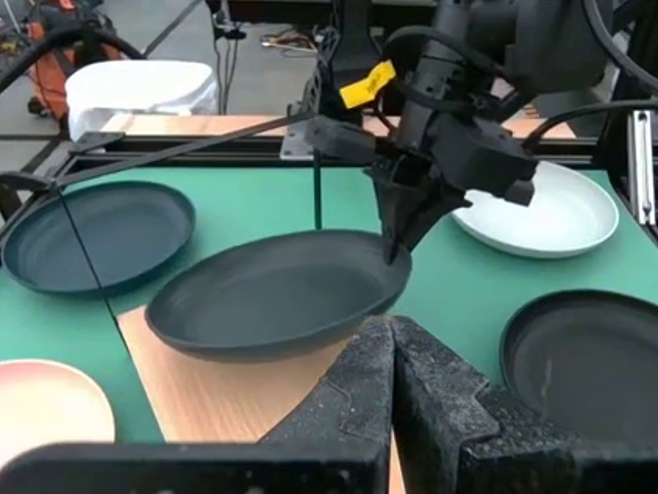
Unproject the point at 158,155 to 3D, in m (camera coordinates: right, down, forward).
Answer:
(-0.231, -0.124, 0.695)

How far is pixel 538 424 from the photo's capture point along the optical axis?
61mm

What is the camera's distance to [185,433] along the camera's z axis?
340 millimetres

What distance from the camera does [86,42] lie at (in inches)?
96.66

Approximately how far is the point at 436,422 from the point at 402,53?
1.098 feet

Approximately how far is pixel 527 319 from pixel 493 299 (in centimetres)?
4.7

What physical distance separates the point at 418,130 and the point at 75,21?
8.548ft

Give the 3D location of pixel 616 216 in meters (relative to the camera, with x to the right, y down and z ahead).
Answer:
(0.324, -0.034, 0.559)

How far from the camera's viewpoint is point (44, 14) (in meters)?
2.442

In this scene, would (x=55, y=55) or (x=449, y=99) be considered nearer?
(x=449, y=99)

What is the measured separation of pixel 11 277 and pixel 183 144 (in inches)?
12.18

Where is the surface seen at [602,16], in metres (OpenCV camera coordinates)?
(0.157, -0.132, 0.286)

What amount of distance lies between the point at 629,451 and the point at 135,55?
294.1 cm

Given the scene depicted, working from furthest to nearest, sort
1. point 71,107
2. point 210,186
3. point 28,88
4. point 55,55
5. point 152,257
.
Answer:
1. point 28,88
2. point 55,55
3. point 71,107
4. point 210,186
5. point 152,257

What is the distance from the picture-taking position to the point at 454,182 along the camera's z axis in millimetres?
328

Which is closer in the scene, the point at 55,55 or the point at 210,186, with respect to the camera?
the point at 210,186

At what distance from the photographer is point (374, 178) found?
0.371 m

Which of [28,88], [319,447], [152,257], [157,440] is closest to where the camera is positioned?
[319,447]

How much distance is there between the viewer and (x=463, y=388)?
71 mm

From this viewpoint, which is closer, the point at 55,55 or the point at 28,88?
the point at 55,55

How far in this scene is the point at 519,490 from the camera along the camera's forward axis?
1.74 inches

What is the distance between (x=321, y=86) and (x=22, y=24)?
3765mm

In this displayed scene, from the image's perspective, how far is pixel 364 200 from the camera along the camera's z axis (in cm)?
62.3
